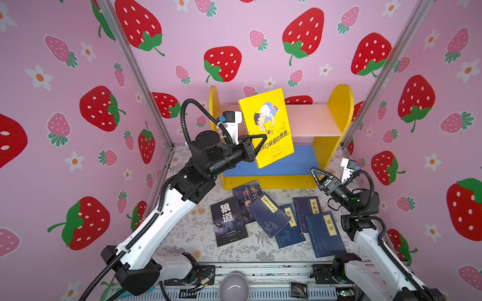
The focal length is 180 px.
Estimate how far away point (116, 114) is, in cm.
77.8
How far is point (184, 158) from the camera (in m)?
1.17
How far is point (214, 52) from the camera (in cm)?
85.2
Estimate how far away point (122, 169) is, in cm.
82.6
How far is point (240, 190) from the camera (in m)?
0.99
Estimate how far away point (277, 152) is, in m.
0.59
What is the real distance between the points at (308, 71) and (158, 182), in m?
1.04
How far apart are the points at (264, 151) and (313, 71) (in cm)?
61.9
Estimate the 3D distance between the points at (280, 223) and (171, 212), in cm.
59.1
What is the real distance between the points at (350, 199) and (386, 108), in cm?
61.4
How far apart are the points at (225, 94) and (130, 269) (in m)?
0.83
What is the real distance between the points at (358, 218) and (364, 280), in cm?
18.1
